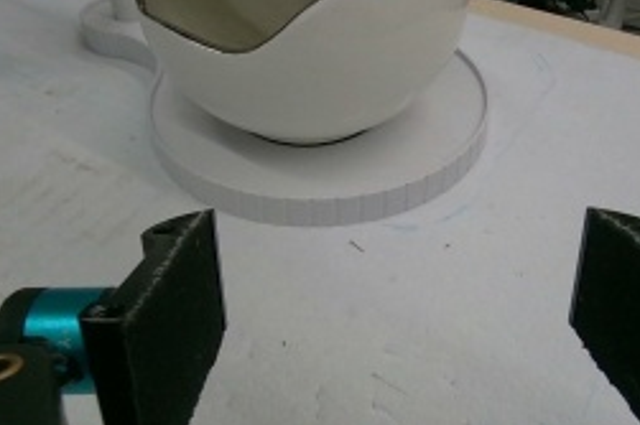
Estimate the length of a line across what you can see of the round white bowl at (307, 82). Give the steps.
Physical span: about 11.2 cm
Edges: (159, 58), (447, 58)
Span in pixels = 447 - 159 = 288 px
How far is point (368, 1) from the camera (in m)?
0.176
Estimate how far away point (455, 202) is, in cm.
24.1
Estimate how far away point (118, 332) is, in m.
0.072
